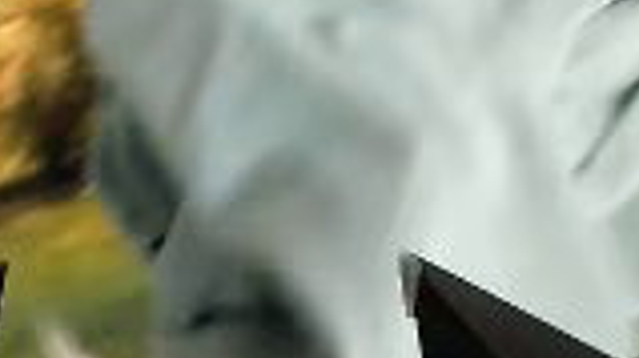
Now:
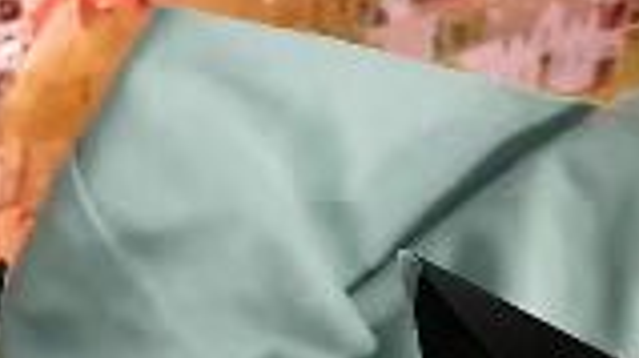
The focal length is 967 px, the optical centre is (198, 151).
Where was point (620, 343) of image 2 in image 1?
out of view
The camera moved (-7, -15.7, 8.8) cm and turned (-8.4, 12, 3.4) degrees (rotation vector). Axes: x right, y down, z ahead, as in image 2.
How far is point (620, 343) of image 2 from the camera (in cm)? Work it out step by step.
Match in image 1: out of view, so can't triangulate
Estimated depth ≈ 25.2 cm
